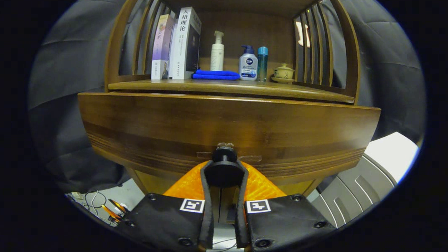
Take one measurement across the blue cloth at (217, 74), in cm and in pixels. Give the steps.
Physical span ~ 13.1 cm
Opposite edges: (192, 74), (239, 75)
Apparent span = sqrt((239 - 192)**2 + (75 - 74)**2) = 47 px
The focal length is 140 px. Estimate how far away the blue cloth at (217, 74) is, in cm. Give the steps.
Distance = focal length * physical span / apparent span = 140 * 13.1 / 47 = 39.0 cm
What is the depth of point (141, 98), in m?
0.136
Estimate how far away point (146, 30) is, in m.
0.292
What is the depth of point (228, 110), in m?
0.138
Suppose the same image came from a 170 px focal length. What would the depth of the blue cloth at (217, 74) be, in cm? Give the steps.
Distance = focal length * physical span / apparent span = 170 * 13.1 / 47 = 47.4 cm
